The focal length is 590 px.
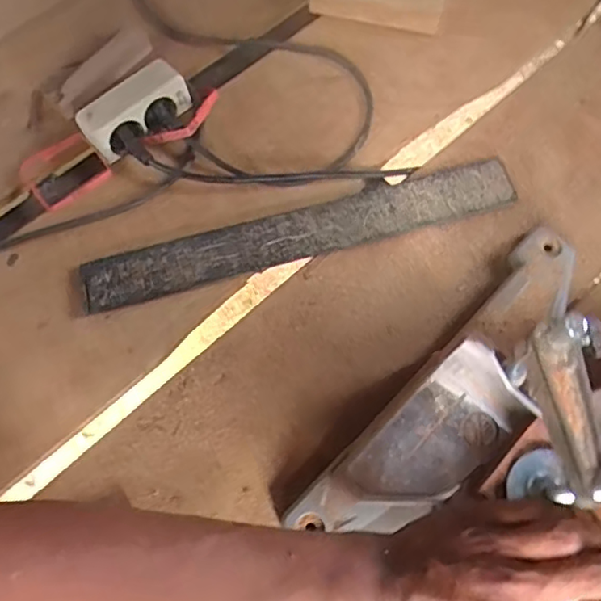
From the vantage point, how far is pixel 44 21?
0.664 m

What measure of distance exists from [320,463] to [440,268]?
0.680 feet

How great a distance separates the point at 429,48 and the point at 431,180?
16.8 cm

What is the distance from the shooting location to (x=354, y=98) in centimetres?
61.8

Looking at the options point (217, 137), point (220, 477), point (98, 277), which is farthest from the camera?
point (217, 137)

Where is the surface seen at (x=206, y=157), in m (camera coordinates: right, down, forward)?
(-0.093, -0.142, 0.583)

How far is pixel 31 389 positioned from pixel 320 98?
39.2cm

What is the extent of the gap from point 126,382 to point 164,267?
0.350 ft

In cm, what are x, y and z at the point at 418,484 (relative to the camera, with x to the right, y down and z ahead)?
(8.1, 12.6, 40.6)

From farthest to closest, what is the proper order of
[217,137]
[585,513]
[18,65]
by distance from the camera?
[18,65]
[217,137]
[585,513]

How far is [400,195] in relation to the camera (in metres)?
0.556

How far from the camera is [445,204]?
555 mm

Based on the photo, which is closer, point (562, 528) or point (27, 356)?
point (562, 528)

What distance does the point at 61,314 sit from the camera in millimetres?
526

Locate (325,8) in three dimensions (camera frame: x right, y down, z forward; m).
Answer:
(0.026, -0.308, 0.623)

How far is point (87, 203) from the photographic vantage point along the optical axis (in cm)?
56.1

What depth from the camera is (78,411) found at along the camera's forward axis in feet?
1.643

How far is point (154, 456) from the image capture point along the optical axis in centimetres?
48.7

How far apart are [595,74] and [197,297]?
473 mm

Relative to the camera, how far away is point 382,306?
533 millimetres

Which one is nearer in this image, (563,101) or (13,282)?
(13,282)

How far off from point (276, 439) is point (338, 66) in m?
0.396

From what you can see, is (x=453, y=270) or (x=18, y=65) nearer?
(x=453, y=270)
